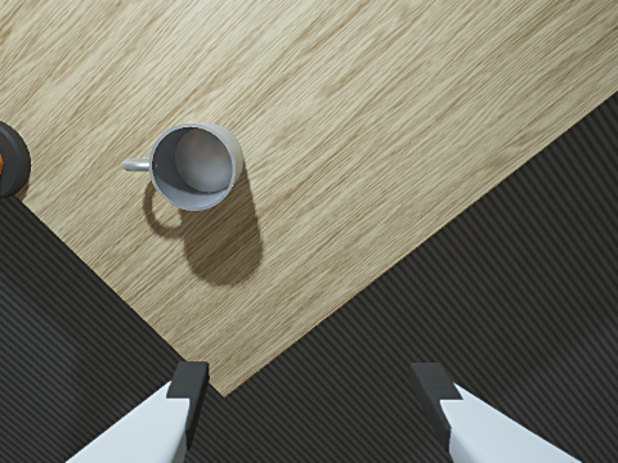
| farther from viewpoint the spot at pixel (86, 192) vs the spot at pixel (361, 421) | The spot at pixel (361, 421). |
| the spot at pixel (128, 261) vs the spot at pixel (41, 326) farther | The spot at pixel (41, 326). |
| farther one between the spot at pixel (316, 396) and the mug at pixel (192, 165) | The spot at pixel (316, 396). |
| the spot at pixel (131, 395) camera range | 147.2cm. |
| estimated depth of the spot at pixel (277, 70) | 44.8cm. |
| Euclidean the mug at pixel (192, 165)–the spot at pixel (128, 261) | 14.0cm. |
